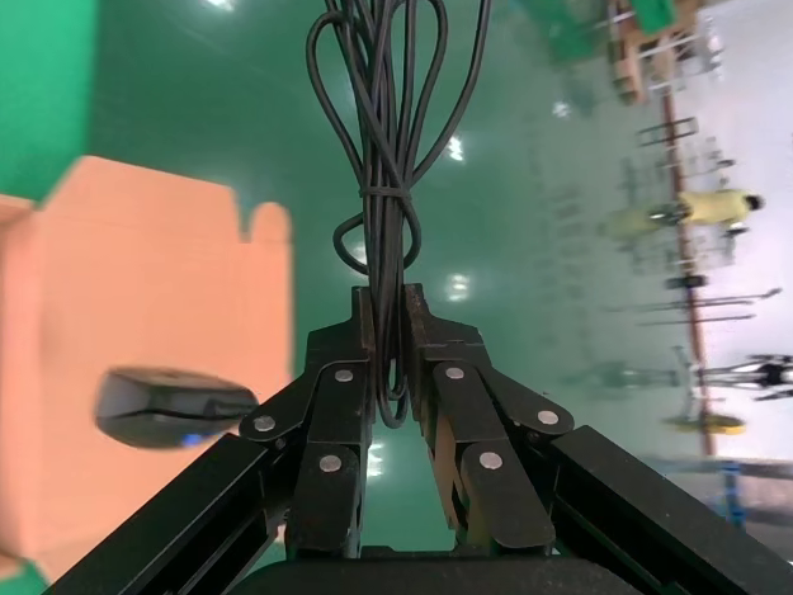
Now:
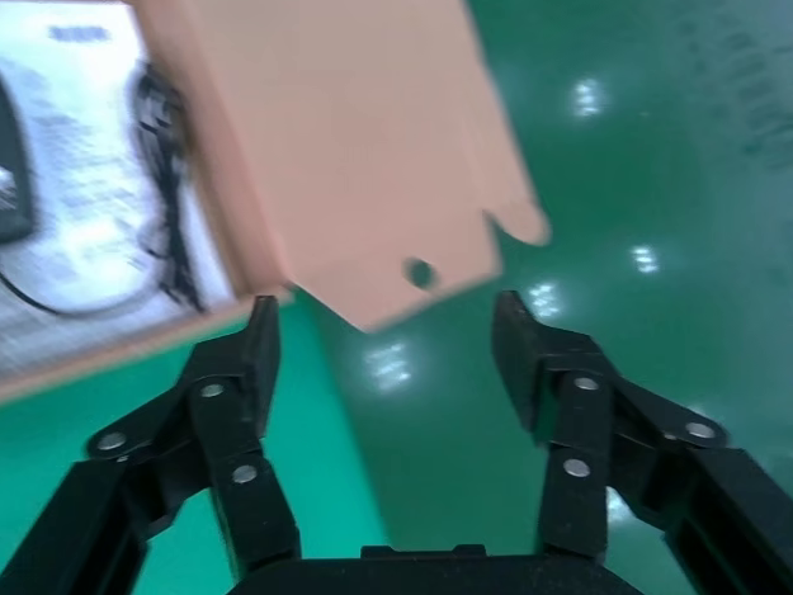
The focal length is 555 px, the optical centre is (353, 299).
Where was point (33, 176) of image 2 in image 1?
out of view
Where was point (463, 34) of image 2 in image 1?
[282, 346]
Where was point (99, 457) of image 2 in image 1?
on the gripper
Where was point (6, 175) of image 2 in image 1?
out of view
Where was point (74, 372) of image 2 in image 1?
out of view
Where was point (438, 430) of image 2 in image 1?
out of view
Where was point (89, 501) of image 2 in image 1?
on the gripper
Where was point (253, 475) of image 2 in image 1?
on the gripper
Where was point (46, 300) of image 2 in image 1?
out of view
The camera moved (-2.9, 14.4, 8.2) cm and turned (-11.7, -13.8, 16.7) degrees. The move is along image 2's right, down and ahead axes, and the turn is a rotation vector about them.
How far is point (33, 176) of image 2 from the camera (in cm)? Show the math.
In image 1: out of view, so can't triangulate
Estimated depth ~ 30.8 cm
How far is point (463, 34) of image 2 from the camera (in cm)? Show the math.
In image 1: (282, 346)
Lens distortion: small
Without the rotation = (282, 346) rotated by (11.7, 13.8, -16.7) degrees = (415, 232)
Disparity in y = 232 - 34 = 198 px
Pixels from centre = 232 - 299 = -67 px
Depth = (focal length * move down - pixels from centre * move ahead) / disparity = (555 * 14.4 - (-67) * 8.2) / 198 = (7992 - (-549.4)) / 198 = 8541.4 / 198 = 43.1 cm
